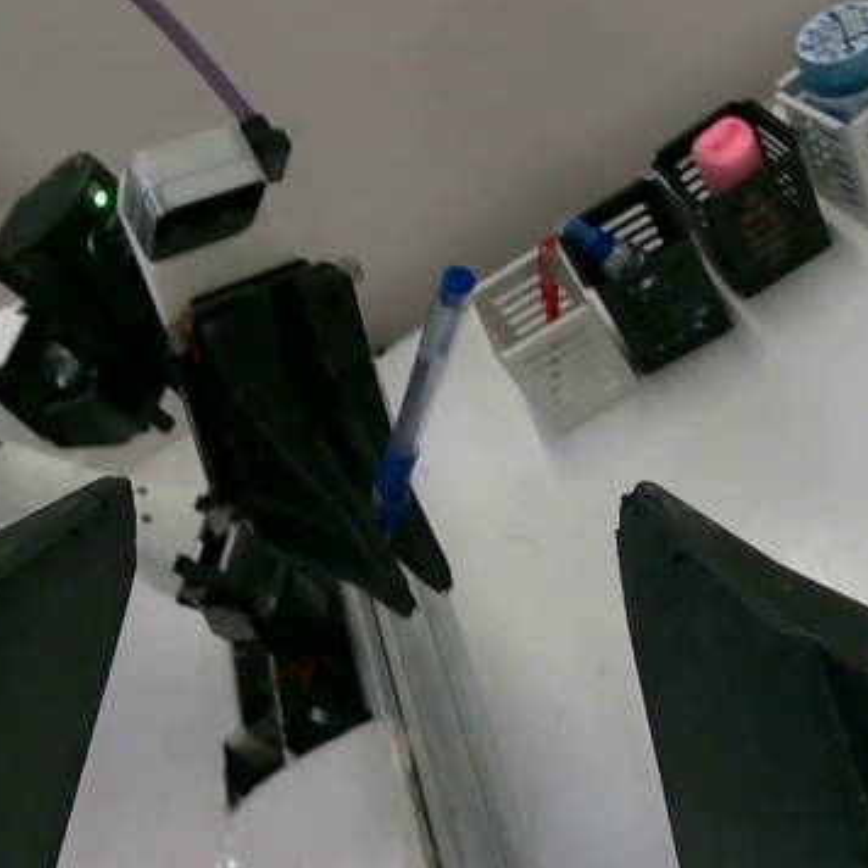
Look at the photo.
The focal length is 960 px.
The straight-line distance between the gripper tips and the pen seen at column 393, row 481 is 165 mm.
